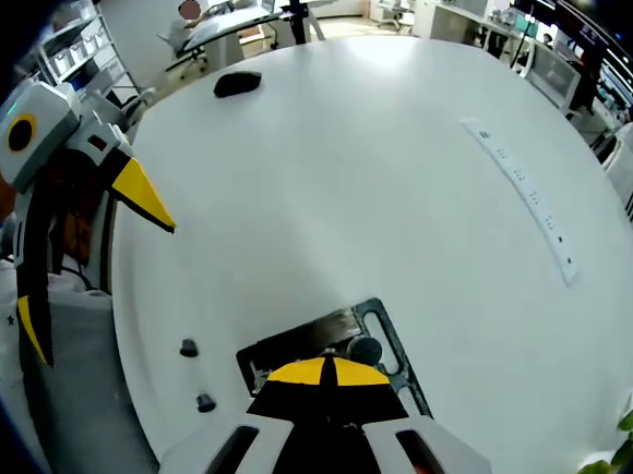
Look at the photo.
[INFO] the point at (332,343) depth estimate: 0.141 m
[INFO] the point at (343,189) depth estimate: 0.244 m
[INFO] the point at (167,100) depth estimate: 0.415 m
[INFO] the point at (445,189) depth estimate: 0.235 m
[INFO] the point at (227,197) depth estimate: 0.254 m
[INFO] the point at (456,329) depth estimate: 0.172 m
